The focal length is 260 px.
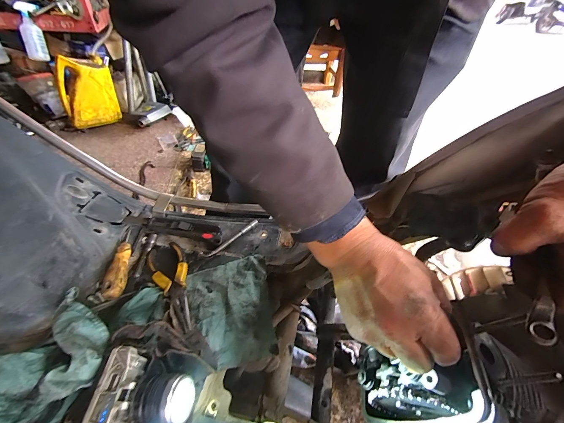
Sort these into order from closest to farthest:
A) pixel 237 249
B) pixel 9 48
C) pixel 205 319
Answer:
1. pixel 205 319
2. pixel 237 249
3. pixel 9 48

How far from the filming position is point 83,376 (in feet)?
0.854

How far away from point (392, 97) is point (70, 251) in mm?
510

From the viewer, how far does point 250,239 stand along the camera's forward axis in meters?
0.448

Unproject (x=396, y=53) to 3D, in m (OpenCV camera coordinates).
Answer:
(0.154, -0.212, 0.353)

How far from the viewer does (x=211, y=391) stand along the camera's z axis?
0.961ft

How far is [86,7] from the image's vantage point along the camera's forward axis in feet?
4.030

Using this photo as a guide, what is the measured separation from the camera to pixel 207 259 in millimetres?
420

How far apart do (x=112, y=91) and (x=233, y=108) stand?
154.8 centimetres

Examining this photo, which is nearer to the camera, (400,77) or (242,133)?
(242,133)

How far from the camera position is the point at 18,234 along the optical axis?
1.024ft

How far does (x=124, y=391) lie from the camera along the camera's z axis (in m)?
0.244

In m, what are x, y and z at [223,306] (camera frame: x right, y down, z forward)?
(-0.080, 0.130, 0.356)

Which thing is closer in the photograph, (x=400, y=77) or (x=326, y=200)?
(x=326, y=200)

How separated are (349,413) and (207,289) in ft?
1.385

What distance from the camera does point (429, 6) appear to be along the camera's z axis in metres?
0.318

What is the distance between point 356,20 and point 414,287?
1.122ft

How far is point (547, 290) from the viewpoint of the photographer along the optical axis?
0.616 ft

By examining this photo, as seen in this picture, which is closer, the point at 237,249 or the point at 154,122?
the point at 237,249

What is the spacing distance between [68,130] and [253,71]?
5.244 feet

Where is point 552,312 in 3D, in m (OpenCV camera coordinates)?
(0.193, 0.072, 0.187)

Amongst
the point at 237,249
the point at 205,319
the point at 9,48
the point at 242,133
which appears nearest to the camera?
the point at 242,133

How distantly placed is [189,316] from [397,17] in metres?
0.467
